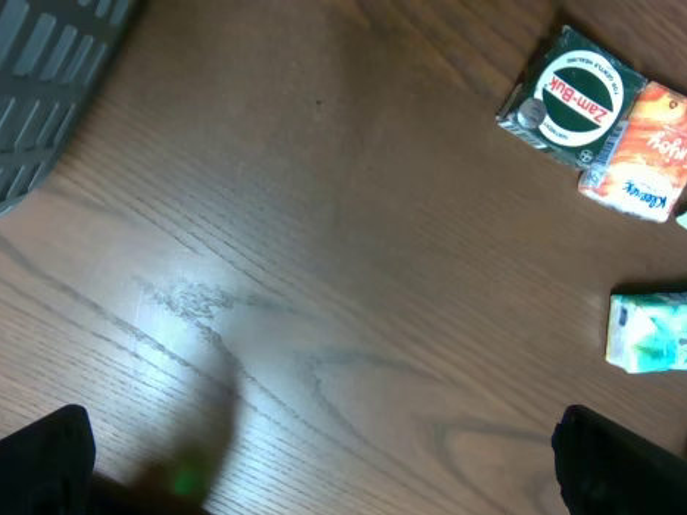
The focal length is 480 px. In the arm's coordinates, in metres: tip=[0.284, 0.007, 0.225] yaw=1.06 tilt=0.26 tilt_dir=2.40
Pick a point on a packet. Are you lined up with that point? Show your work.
Packet: at (634, 178)
Where the gripper would land: (297, 245)
Error right in the picture ≈ 0.209 m
Error up in the picture ≈ 0.048 m
Picture right, in the arm's axes = (cos(yaw), sin(yaw)) = (cos(1.06), sin(1.06)) = (0.489, 0.872)
Picture up, in the arm's axes = (-sin(yaw), cos(yaw)) = (-0.872, 0.489)
Move = error right × picture right + error up × picture up = 0.209 × (0.489, 0.872) + 0.048 × (-0.872, 0.489) = (0.060, 0.206) m
Goal = tip + move = (0.284, 0.007) + (0.060, 0.206) = (0.344, 0.213) m
Distance to move = √(0.060² + 0.206²) = 0.215 m
Lined up (within 0.02 m)? 0.215 ≥ 0.02, so no
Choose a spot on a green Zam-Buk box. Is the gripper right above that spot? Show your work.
Green Zam-Buk box: at (572, 96)
Where the gripper would land: (297, 245)
Error right in the picture ≈ 0.166 m
Error up in the picture ≈ 0.097 m
Picture right, in the arm's axes = (cos(yaw), sin(yaw)) = (cos(1.06), sin(1.06)) = (0.489, 0.872)
Picture up, in the arm's axes = (-sin(yaw), cos(yaw)) = (-0.872, 0.489)
Move = error right × picture right + error up × picture up = 0.166 × (0.489, 0.872) + 0.097 × (-0.872, 0.489) = (-0.003, 0.192) m
Goal = tip + move = (0.284, 0.007) + (-0.003, 0.192) = (0.281, 0.199) m
Distance to move = √((-0.003)² + 0.192²) = 0.192 m
Lined up (within 0.02 m)? 0.192 ≥ 0.02, so no
